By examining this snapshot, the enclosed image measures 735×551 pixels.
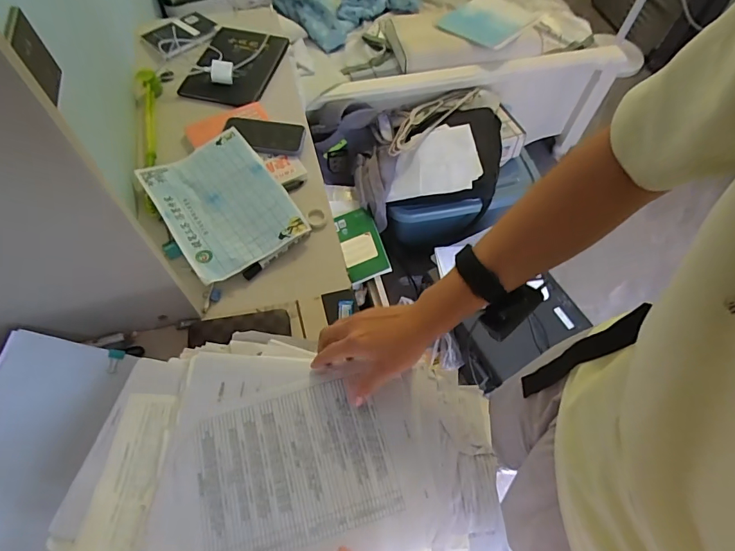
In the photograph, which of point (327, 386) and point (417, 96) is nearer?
point (327, 386)

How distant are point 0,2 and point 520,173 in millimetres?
1416

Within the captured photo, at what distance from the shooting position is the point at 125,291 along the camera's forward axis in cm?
59.4

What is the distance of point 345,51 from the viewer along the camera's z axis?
4.776 ft

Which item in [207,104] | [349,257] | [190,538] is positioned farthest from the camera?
[349,257]

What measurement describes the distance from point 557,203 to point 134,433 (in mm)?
527

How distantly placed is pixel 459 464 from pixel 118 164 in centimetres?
100.4

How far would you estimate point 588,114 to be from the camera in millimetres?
1746

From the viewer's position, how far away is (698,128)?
11.60 inches

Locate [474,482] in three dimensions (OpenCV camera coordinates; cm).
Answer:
(12.7, 24.6, 51.0)

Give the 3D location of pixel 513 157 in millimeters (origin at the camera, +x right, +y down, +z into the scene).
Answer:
(497, -403, 1468)

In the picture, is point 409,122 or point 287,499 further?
point 409,122

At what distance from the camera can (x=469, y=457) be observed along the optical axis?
518 mm

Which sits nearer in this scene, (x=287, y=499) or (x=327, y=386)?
(x=287, y=499)

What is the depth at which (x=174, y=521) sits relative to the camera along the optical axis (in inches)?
17.55

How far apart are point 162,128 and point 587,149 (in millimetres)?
823

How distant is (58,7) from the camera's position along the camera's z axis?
836 millimetres

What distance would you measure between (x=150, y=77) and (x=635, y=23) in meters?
2.33

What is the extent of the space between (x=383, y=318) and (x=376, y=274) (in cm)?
78.6

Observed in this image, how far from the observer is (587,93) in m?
1.61

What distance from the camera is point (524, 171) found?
4.925ft

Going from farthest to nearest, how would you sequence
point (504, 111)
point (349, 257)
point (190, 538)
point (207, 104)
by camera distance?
point (504, 111)
point (349, 257)
point (207, 104)
point (190, 538)

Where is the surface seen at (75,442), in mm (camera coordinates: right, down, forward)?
(-383, 219, 564)
